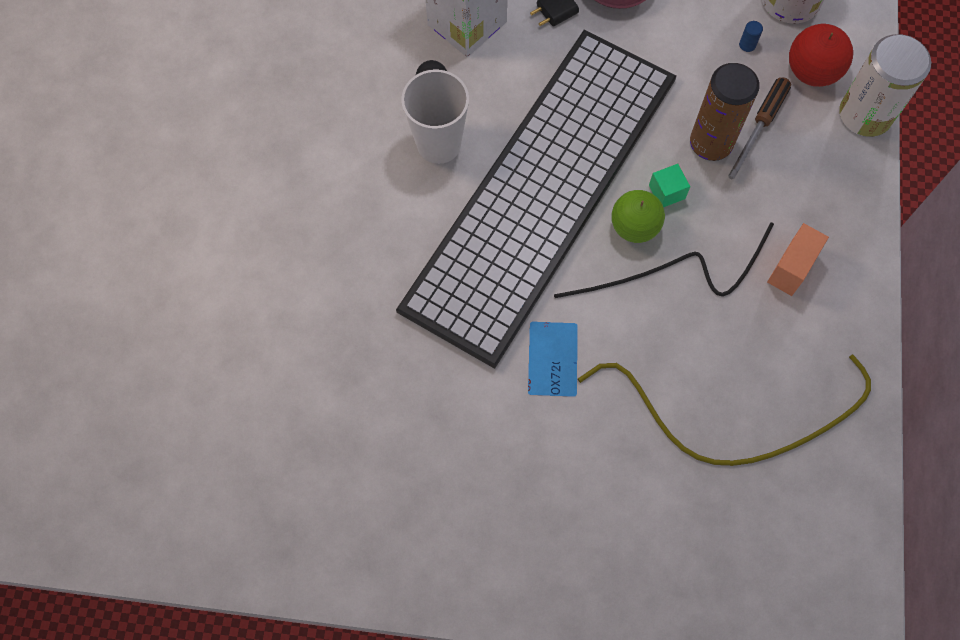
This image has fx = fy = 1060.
What's the camera depth reading for the point at 96,285? No need to be exact. Tell me briefly.
=> Looks like 1.2 metres.
Is the point at 943,241 more remote from the camera than the screwdriver at 764,117? Reply YES or NO.
=> YES
Distance from the card at 553,359 to the keyboard at 536,199? No need to be exact. Tell me briefly.
=> Just about 0.2 metres.
I need the actual distance from the screwdriver at 764,117 to the point at 96,285, not the on-screen one. No need to be exact. Tell me briefly.
=> Approximately 0.8 metres.
Of the two, the point at 939,198 and the card at 553,359, which is closest to the camera? Tell me briefly.
=> Going with the card at 553,359.
Camera-to-keyboard at 536,199 range? No need to be exact. Tell me briefly.
=> The depth is 1.2 metres.
